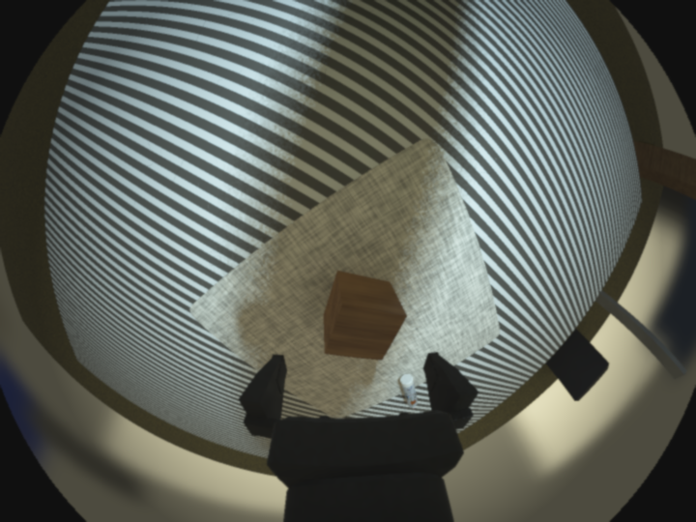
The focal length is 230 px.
What distance is point (483,41) from the camera at?
11.9 centimetres
Quick one: depth of the marker at (409,390)?
28.0 centimetres
Straight-line distance, the cube at (362,317) to the marker at (409,390)?
19.6 centimetres
Please give distance of point (341,285) from point (438,166).
13.0 centimetres
How far does the cube at (362,317) lie from the point of view of this shot?
16.6 centimetres
Point (406,290) and point (232,367): distance?
24.2 centimetres
Quick one: depth of point (341,285)?
18.4 centimetres
Work out how far point (176,310) is from the camera's viewpoint.
21.0 centimetres
